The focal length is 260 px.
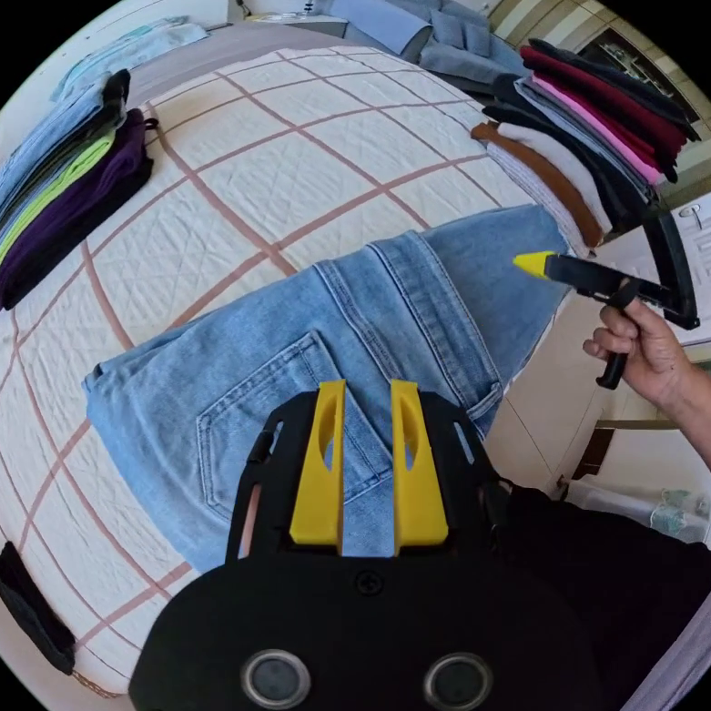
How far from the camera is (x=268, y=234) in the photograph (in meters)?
0.311

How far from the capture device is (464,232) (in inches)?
13.47

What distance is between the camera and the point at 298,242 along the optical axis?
0.316 meters

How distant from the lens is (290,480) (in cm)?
7.2

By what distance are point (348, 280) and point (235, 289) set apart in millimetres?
146

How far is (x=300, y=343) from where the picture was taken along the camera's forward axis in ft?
0.769

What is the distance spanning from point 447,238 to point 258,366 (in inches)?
11.76

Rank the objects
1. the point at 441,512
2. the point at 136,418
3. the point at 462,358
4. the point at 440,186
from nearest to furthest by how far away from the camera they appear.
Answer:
the point at 441,512 < the point at 136,418 < the point at 462,358 < the point at 440,186

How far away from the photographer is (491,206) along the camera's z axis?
1.361 ft

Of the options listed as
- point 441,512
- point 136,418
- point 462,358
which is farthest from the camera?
point 462,358

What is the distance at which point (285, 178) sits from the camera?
336 millimetres

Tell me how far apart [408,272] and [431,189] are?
0.259m

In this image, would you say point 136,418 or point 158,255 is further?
point 158,255

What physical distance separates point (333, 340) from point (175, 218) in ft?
1.018

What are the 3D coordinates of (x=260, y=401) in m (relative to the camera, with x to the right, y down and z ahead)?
(-0.088, 0.042, 0.225)

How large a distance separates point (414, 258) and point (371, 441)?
7.42 inches

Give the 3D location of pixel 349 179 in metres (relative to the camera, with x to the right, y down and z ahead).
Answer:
(-0.011, -0.280, 0.357)

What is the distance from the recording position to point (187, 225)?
0.292 m

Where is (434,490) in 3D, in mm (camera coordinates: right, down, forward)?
(24, 41, 69)

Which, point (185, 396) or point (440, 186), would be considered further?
point (440, 186)

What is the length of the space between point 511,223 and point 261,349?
17.81 inches

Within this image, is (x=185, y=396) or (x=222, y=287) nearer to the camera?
(x=185, y=396)

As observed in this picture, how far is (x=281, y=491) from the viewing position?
0.223 feet
